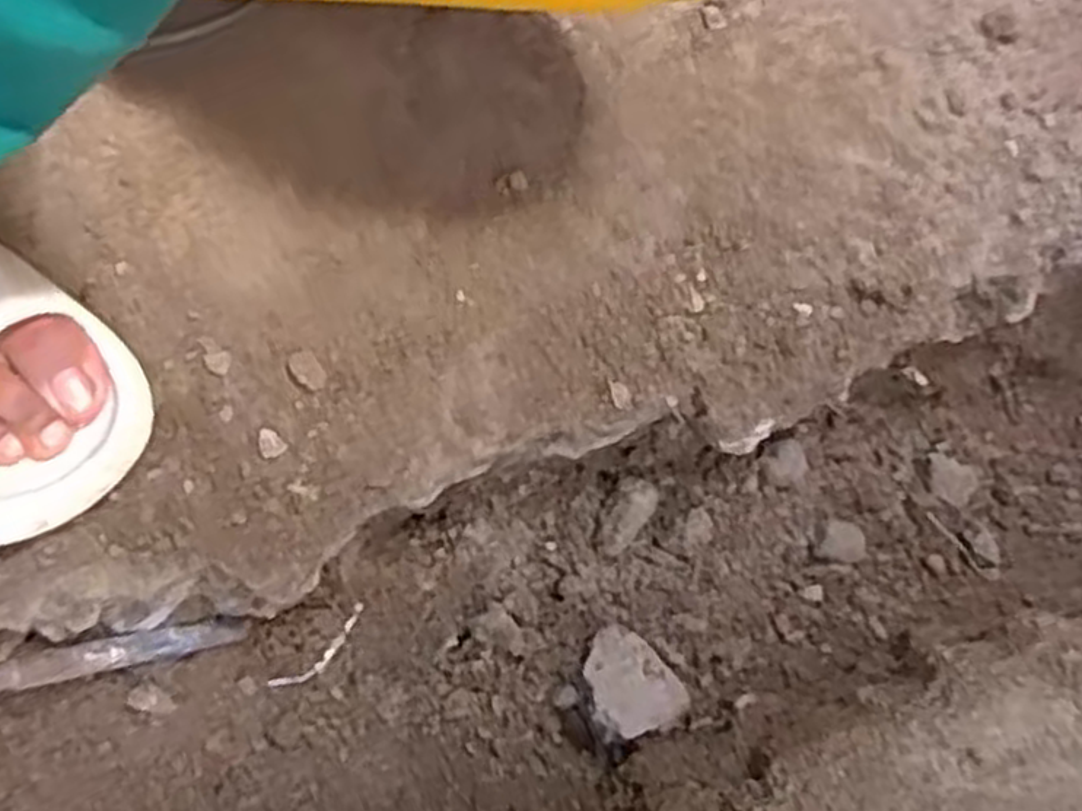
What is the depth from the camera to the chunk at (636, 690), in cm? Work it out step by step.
Opposite edges: (621, 626), (621, 741)
Physical size across the view: about 5.3 cm
Apparent size = 741 - 626 = 115 px
Focal length: about 1080 px
Depth = focal length * physical size / apparent size = 1080 * 5.3 / 115 = 49.8 cm
